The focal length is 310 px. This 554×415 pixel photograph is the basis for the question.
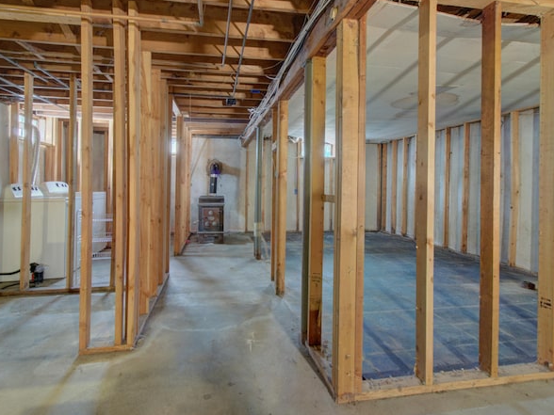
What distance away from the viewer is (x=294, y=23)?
245 centimetres

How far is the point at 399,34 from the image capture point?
2.34 metres

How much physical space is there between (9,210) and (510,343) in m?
5.07

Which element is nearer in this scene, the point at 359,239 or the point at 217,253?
the point at 359,239

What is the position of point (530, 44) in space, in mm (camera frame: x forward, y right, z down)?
(2466, 2004, -1286)

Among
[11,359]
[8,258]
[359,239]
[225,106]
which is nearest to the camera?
[359,239]

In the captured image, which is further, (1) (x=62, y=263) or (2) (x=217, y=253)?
(2) (x=217, y=253)

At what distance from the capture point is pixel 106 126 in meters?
5.65

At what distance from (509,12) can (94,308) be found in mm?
3941

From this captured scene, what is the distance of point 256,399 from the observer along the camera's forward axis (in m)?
1.66

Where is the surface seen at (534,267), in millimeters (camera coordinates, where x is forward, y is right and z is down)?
(4285, 3542, 830)

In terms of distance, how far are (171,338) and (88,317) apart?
594 millimetres

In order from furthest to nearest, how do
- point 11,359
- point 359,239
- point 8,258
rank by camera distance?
1. point 8,258
2. point 11,359
3. point 359,239

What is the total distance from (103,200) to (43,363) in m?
3.98

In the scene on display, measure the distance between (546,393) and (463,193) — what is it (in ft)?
14.3

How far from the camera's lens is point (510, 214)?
4.62m

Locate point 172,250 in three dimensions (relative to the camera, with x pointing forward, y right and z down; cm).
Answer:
(555, -187, 78)

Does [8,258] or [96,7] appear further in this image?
[8,258]

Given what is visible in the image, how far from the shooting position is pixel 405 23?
2158 millimetres

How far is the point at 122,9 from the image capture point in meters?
2.18

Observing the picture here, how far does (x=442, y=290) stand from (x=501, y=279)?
1137mm

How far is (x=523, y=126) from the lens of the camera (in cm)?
449

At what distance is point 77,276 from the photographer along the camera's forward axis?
153 inches
